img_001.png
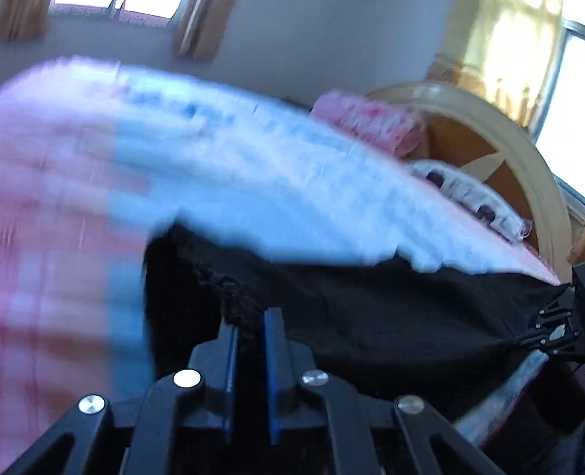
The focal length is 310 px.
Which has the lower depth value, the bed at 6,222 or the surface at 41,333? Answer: the surface at 41,333
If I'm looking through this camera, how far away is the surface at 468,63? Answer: roughly 52.8 in
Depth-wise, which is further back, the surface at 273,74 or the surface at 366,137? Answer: the surface at 273,74
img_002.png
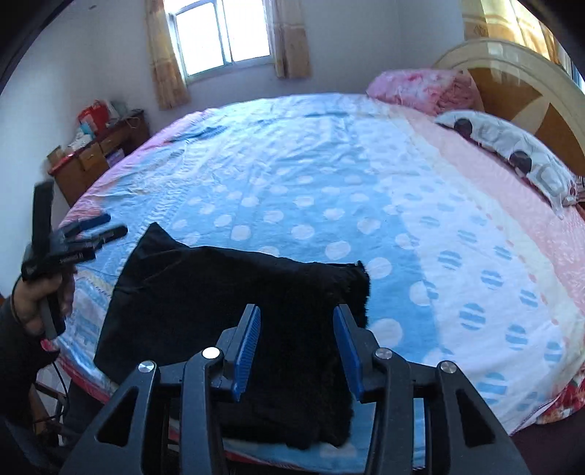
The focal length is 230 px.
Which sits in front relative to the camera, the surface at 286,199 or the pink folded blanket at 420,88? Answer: the surface at 286,199
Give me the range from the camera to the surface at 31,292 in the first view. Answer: roughly 5.7 in
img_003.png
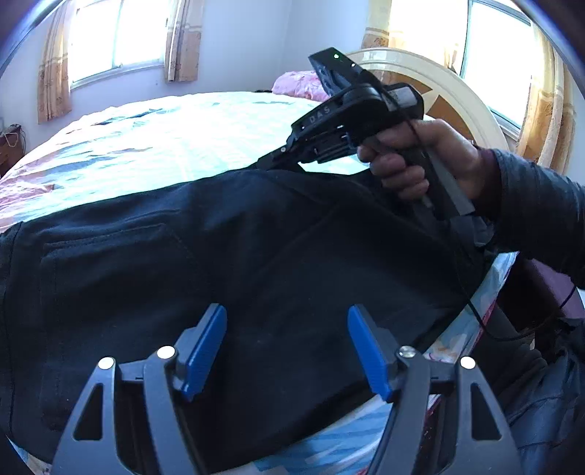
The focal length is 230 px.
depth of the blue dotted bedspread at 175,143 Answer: roughly 12.3 in
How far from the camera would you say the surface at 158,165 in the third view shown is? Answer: roughly 9.6 in
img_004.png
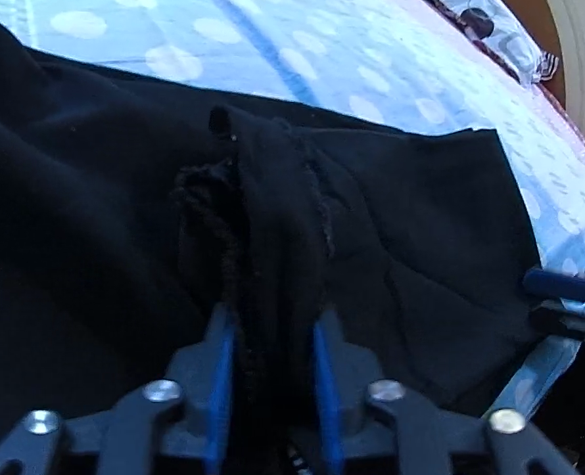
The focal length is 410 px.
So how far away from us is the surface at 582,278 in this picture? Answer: roughly 9.1 in
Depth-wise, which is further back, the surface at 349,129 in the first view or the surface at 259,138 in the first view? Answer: the surface at 349,129 in the first view
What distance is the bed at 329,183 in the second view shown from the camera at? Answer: roughly 14.8 in
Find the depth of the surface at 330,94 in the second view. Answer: roughly 44.2 in
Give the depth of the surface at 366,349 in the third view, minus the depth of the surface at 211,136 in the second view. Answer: -23.9 in
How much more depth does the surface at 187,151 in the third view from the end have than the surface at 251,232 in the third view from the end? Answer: roughly 12.3 in
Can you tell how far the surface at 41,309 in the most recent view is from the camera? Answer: roughly 3.7 in
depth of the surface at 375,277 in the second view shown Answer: roughly 8.7 in
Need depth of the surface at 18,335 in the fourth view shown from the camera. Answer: roughly 3.4 in
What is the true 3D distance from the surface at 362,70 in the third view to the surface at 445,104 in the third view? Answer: roughly 48.0 in
